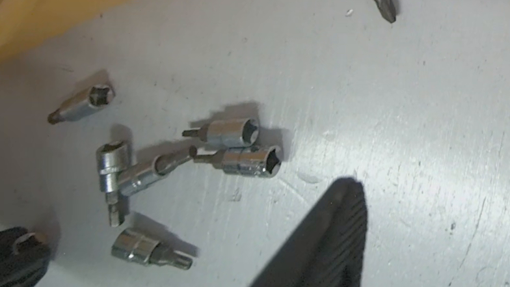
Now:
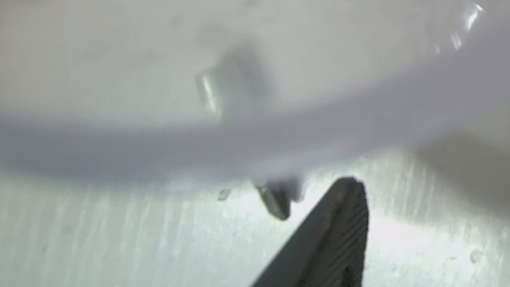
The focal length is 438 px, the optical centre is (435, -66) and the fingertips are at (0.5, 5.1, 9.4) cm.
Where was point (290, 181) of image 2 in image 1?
[395, 2]
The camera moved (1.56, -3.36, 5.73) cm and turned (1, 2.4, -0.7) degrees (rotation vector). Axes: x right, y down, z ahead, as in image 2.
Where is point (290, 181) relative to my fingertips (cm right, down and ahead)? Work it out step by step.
Same point in image 1: (395, 2)
Lens distortion: small
Corrected for the turn = (395, 2) rotated by (-1, -2.4, 0.7) degrees = (375, 10)
Parallax in y = 10 - 181 = -171 px
Pixels from centre = 10 - (-66) = 76 px
Depth = (focal length * move down - pixels from centre * move ahead) / parallax = (438 * (-3.36) - 76 * 5.73) / (-171) = (-1471.68 - 435.48) / (-171) = -1907.16 / (-171) = 11.2 cm
Right of the camera ~ -3.7 cm
Down from the camera ~ 6.0 cm
Offset = (right, down, depth) - fingertips = (-3.7, 6.0, 11.2) - (0.5, 5.1, 9.4) = (-4.2, 0.9, 1.8) cm
Between the fingers? maybe
